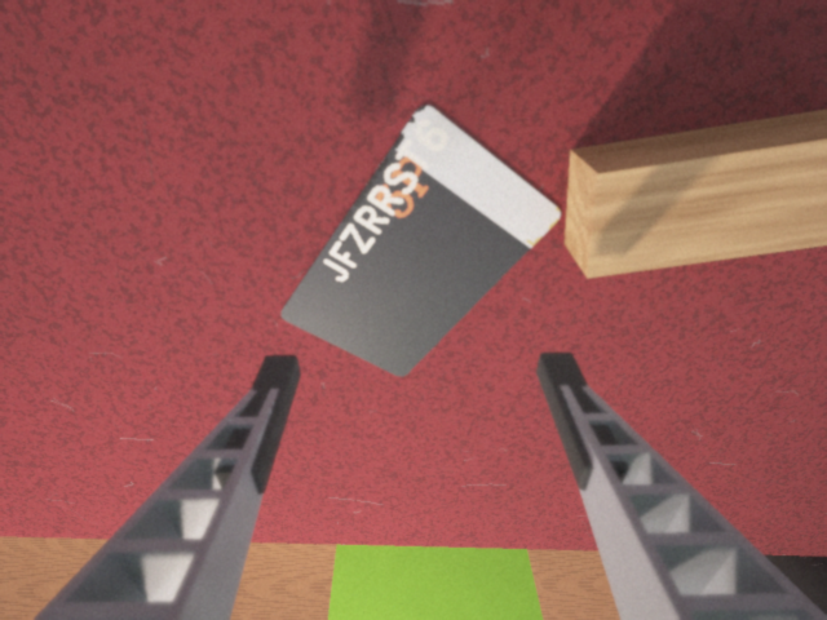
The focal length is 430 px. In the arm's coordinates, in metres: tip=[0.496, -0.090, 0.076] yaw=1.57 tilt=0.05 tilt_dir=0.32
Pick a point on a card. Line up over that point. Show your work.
Card: pixel (419, 247)
Where the gripper would land: (415, 291)
Gap right in the image ≈ 0.002 m
Gap up in the image ≈ 0.017 m
Image right, in the arm's axes = (cos(yaw), sin(yaw)) = (cos(1.57), sin(1.57)) = (0.001, 1.000)
Image up, in the arm's axes = (-sin(yaw), cos(yaw)) = (-1.000, 0.001)
Move = gap right × image right + gap up × image up = 0.002 × (0.001, 1.000) + 0.017 × (-1.000, 0.001) = (-0.017, 0.002) m
Target = tip + move = (0.496, -0.090) + (-0.017, 0.002) = (0.479, -0.088) m
Distance to move = √((-0.017)² + 0.002²) = 0.017 m
Lined up before the move (within 0.02 m)? 0.017 < 0.02, so yes
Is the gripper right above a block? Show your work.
Block: pixel (699, 195)
Where the gripper would land: (415, 291)
Gap right in the image ≈ 0.072 m
Gap up in the image ≈ 0.040 m
Image right, in the arm's axes = (cos(yaw), sin(yaw)) = (cos(1.57), sin(1.57)) = (0.001, 1.000)
Image up, in the arm's axes = (-sin(yaw), cos(yaw)) = (-1.000, 0.001)
Move = gap right × image right + gap up × image up = 0.072 × (0.001, 1.000) + 0.040 × (-1.000, 0.001) = (-0.040, 0.072) m
Target = tip + move = (0.496, -0.090) + (-0.040, 0.072) = (0.456, -0.018) m
Distance to move = √((-0.040)² + 0.072²) = 0.082 m
Lined up (within 0.02 m)? 0.082 ≥ 0.02, so no
